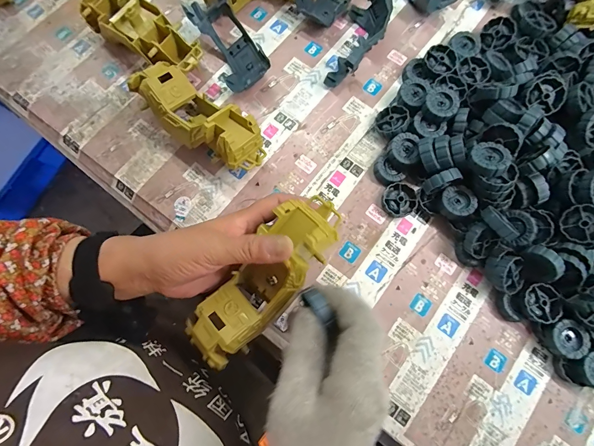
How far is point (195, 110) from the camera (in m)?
0.336
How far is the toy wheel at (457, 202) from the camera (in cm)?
35.3
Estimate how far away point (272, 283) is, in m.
0.255
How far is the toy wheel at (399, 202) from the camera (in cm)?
36.8
